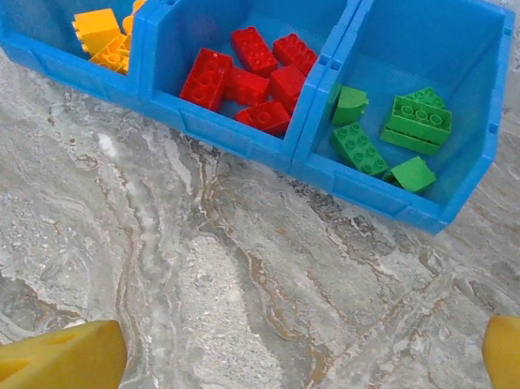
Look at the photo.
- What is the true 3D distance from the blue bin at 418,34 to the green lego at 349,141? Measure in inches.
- around 6.1 inches
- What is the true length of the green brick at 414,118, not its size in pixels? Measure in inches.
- around 2.5 inches
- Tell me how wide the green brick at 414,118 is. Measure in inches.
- around 1.5 inches
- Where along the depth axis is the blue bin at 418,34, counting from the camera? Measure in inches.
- around 16.3 inches
